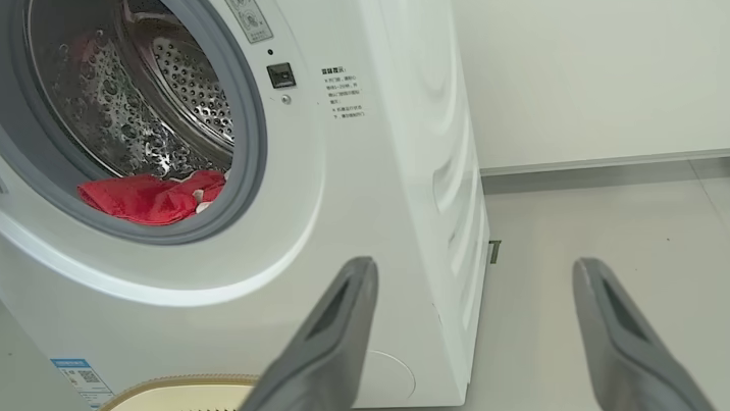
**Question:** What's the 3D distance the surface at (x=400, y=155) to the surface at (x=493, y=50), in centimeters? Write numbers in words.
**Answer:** fifty-six centimetres

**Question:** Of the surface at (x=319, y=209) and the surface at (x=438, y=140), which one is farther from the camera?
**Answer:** the surface at (x=438, y=140)

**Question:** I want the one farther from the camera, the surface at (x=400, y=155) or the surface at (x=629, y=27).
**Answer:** the surface at (x=629, y=27)

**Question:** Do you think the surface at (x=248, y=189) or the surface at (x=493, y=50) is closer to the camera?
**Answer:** the surface at (x=248, y=189)

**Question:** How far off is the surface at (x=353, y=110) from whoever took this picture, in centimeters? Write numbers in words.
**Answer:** forty-three centimetres

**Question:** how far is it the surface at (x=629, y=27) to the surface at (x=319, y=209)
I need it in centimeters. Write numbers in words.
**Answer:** sixty-seven centimetres

